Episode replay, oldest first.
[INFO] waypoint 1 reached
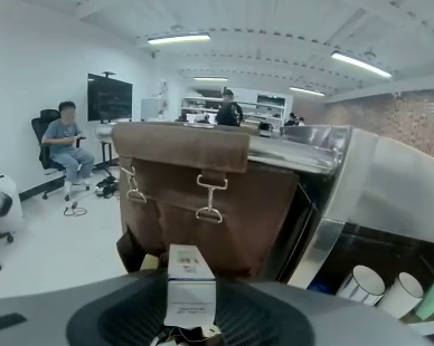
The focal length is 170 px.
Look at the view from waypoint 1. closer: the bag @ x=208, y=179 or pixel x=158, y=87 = The bag @ x=208, y=179.
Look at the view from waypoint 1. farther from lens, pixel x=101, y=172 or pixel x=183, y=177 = Pixel x=101, y=172.
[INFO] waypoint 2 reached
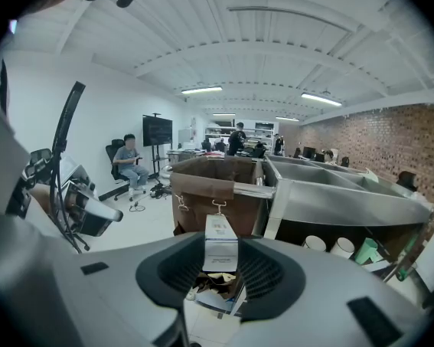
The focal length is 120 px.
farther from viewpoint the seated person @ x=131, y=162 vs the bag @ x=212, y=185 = The seated person.
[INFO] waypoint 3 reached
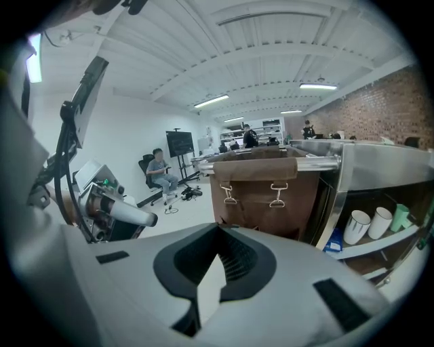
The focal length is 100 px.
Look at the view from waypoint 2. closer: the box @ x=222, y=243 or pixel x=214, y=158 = The box @ x=222, y=243.
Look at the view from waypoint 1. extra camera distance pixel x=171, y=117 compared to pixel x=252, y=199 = 14.7 ft.
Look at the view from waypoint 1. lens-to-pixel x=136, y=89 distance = 11.5 ft.
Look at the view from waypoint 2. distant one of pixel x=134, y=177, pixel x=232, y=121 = Pixel x=232, y=121.
